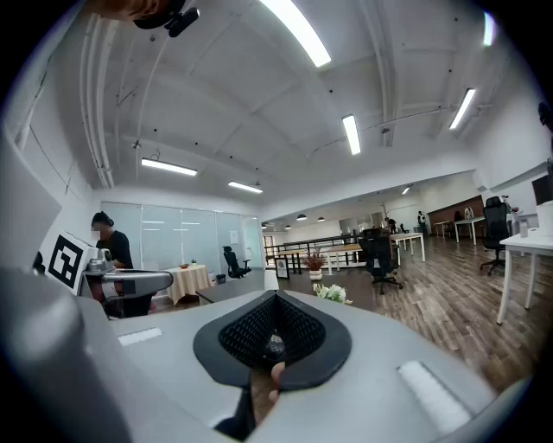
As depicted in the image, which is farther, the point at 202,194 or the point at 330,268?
the point at 202,194

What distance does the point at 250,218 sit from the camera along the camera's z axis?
17.100 ft

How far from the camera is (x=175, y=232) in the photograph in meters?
2.991

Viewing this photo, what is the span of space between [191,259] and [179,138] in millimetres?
3067

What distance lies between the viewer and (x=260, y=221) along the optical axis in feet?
18.020

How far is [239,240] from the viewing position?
14.974ft

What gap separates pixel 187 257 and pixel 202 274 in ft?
3.194

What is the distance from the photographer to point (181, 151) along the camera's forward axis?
254.4 centimetres

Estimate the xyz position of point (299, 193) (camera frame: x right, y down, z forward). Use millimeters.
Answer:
(792, -1105, 4501)

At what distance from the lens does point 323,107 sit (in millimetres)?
1999

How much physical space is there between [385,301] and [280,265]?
165.5 centimetres

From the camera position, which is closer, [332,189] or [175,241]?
[175,241]

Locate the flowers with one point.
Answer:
(332,295)

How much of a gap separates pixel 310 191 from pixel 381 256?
308.0 cm

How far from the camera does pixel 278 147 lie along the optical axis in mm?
3292

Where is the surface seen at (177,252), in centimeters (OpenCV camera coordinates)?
(-261.2, 72.1, 292.2)

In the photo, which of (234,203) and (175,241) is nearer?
(175,241)

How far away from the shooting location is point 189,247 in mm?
3210
